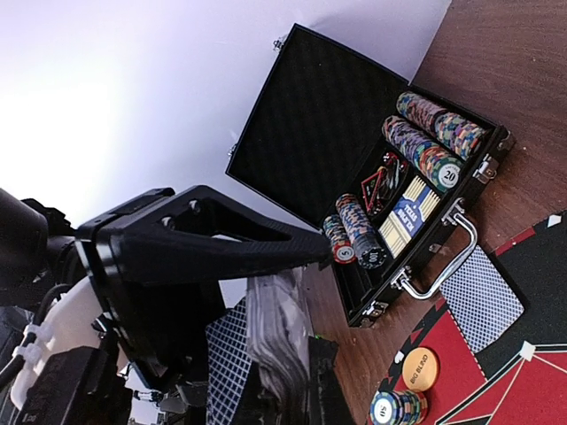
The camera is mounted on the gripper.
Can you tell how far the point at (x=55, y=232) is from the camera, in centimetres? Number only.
18.2
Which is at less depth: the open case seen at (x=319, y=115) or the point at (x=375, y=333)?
point at (x=375, y=333)
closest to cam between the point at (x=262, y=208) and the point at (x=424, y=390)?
point at (x=424, y=390)
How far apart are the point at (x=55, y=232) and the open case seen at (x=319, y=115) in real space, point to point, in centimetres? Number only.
40.9
